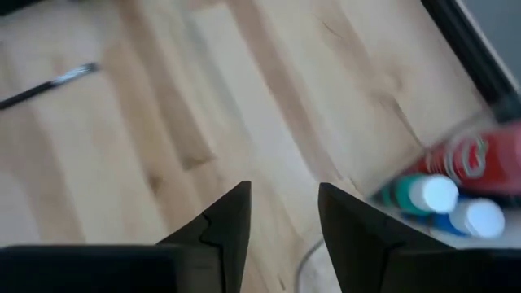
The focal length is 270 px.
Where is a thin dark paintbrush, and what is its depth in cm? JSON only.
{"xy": [87, 68], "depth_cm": 32.9}
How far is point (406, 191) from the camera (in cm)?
24.7
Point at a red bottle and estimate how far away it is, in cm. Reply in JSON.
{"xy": [478, 159], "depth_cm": 20.9}
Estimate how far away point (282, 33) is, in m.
0.333
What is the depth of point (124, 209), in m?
0.300
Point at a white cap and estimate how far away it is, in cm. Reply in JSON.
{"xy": [433, 191], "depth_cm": 22.3}
